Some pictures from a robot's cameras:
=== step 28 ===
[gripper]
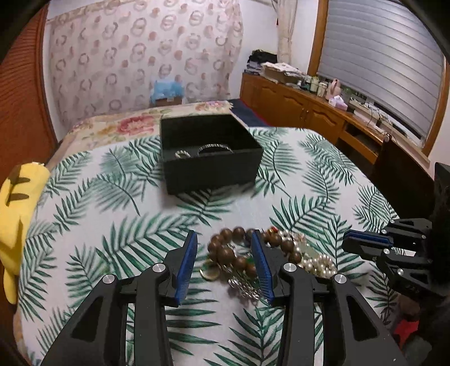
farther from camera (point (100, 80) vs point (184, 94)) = point (184, 94)
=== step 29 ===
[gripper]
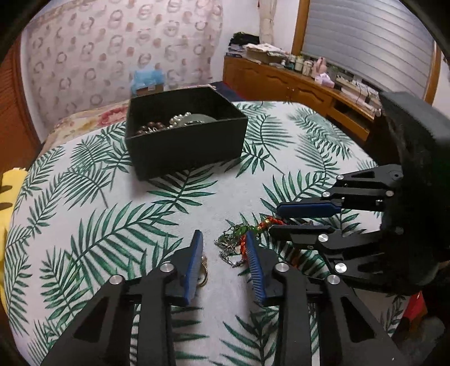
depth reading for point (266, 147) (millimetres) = 238
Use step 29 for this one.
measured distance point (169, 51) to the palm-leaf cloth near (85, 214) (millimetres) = 2083
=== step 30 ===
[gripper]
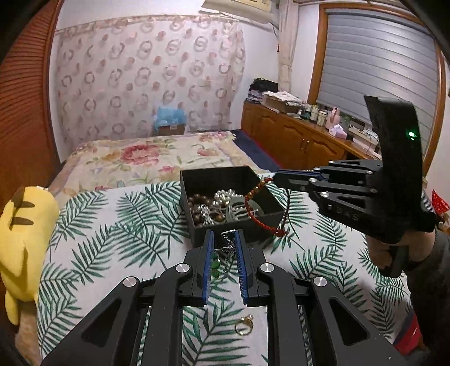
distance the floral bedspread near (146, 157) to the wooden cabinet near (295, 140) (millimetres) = 1315
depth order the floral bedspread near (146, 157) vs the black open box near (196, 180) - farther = floral bedspread
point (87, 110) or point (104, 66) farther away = point (87, 110)
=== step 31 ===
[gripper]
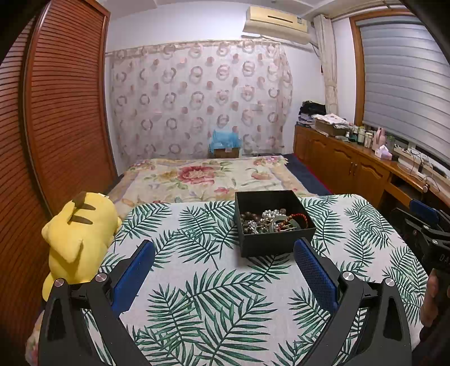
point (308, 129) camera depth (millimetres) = 1865
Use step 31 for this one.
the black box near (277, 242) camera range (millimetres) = 264
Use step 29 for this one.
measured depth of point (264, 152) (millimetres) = 230
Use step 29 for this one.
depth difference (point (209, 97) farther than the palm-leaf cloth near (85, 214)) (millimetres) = 103
